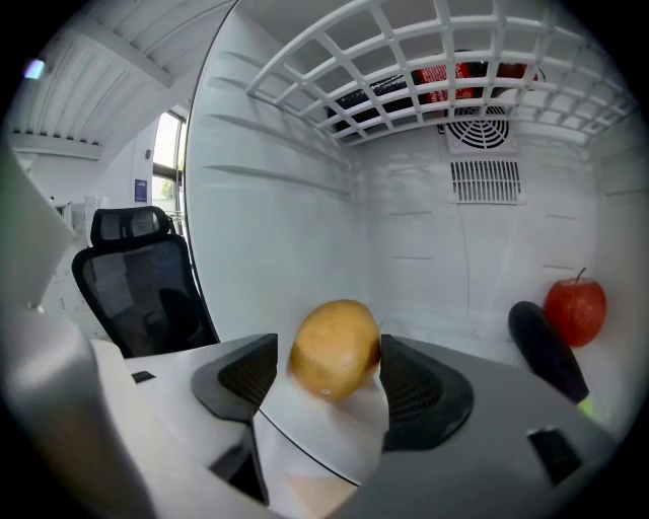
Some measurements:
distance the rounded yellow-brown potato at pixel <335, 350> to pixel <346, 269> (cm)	12
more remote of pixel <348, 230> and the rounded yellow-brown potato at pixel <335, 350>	pixel <348, 230>
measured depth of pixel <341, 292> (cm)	19
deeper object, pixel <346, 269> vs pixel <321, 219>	pixel <346, 269>
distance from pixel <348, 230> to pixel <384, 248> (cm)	6
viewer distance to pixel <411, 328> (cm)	19
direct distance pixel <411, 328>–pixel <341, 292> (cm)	11
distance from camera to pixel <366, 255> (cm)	22
